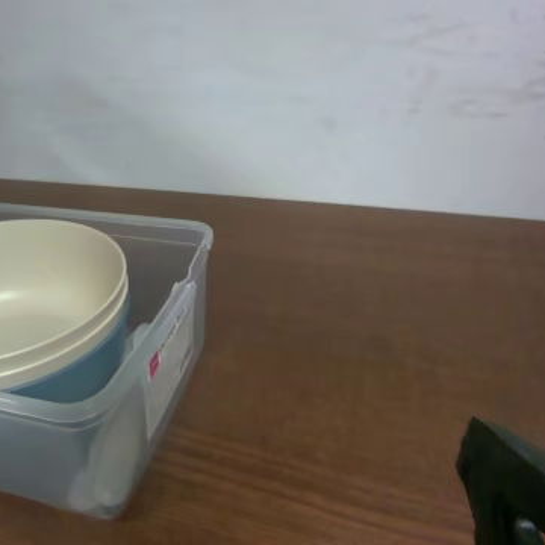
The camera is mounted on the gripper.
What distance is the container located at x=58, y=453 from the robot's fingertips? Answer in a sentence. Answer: That's about 0.157m.
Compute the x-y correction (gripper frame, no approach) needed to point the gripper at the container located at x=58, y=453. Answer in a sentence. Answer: Move 0.067m to the left and 0.101m down.
